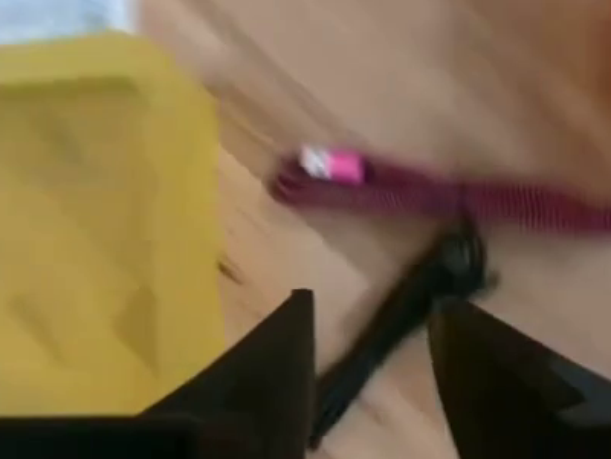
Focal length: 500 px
the point at (194, 80) z distance from camera: 28 cm.
distance between the point at (77, 109) and the point at (503, 129): 25 cm.
depth reading for the point at (552, 227): 22 cm.
the point at (503, 129) range from camera: 23 cm.
